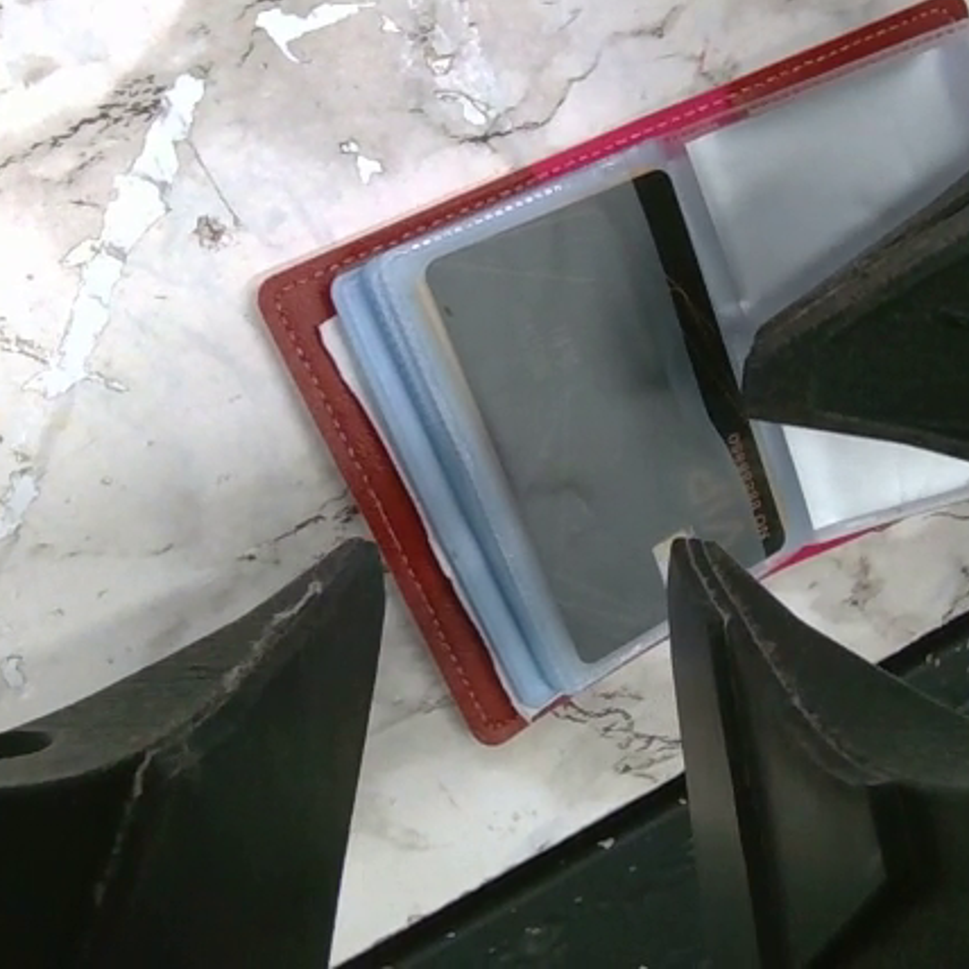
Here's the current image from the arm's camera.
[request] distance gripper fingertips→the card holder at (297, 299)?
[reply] Looks like 0.07 m.
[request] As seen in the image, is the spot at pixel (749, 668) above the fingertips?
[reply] No.
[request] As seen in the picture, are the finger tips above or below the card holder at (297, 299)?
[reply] In the picture, the finger tips are below the card holder at (297, 299).
